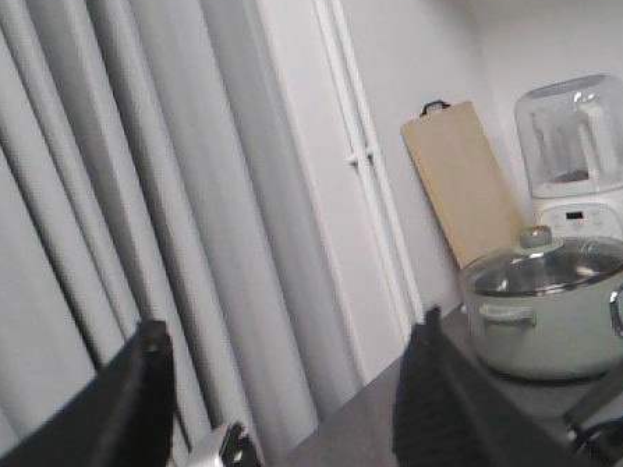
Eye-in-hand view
Give me the depth of the spot at pixel (272, 230). 101.3 cm
How far into the scene is the board located at (462, 181), counting from the camera? 132.9 cm
Distance of the spot at pixel (367, 432) from the lens? 97.1 cm
Find the distance between the blender located at (588, 166) and the pot located at (552, 307). 48.3 cm
Estimate the distance from the camera to the blender located at (588, 166). 128.3 cm
